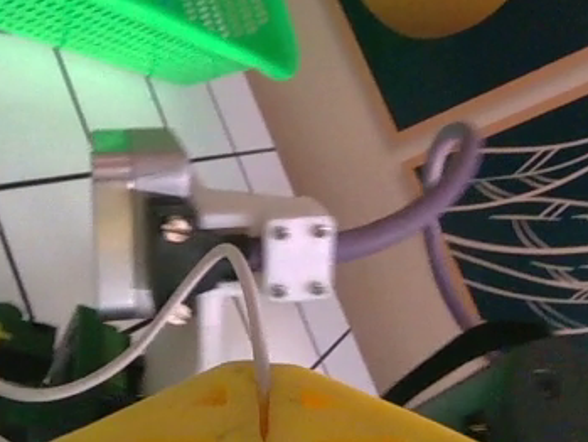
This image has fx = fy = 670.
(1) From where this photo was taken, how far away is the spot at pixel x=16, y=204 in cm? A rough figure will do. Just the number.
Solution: 35
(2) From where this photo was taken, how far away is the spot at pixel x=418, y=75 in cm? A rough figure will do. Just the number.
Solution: 71
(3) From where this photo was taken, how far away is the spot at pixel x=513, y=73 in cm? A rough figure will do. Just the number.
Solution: 68
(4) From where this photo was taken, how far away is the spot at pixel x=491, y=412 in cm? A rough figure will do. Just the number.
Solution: 15
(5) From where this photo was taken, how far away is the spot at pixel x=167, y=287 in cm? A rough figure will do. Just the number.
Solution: 15
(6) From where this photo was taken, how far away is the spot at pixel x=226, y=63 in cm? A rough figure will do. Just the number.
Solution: 50
